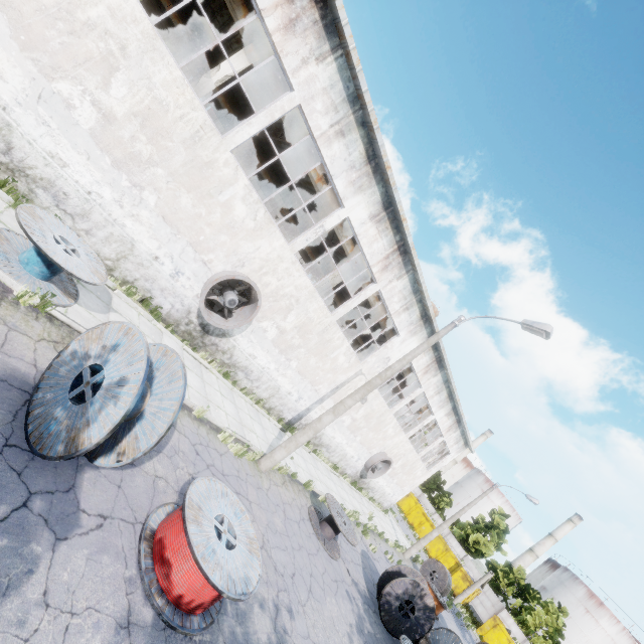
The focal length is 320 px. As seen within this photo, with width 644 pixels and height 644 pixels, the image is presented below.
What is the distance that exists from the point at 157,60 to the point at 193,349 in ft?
28.8

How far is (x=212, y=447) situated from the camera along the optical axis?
9.14 meters

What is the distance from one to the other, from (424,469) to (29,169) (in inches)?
1227

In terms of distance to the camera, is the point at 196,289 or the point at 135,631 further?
the point at 196,289

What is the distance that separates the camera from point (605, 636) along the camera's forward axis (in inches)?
2025

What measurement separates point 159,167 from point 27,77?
9.96 ft

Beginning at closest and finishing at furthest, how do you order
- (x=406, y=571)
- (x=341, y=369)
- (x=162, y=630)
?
(x=162, y=630) < (x=406, y=571) < (x=341, y=369)

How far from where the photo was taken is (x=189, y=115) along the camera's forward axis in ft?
29.4

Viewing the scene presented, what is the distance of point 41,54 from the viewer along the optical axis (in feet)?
24.0

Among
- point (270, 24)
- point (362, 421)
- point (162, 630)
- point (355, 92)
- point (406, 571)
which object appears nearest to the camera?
point (162, 630)

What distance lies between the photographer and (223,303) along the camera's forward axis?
39.2ft

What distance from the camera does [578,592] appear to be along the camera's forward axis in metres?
55.6

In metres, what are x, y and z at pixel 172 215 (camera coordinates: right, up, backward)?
(-4.67, 3.32, -10.07)

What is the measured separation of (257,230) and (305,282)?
2976 mm

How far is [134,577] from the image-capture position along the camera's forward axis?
15.4 ft

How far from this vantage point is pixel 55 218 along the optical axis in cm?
754

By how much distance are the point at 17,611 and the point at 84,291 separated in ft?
23.0

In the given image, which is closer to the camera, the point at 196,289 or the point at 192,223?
the point at 192,223

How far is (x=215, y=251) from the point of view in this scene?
11180mm

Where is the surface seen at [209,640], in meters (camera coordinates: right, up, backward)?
(-1.78, -5.05, -5.11)

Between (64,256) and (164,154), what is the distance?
4.24 meters

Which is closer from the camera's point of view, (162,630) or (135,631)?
(135,631)

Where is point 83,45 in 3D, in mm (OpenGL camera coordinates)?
(-5566, 6434, -7500)
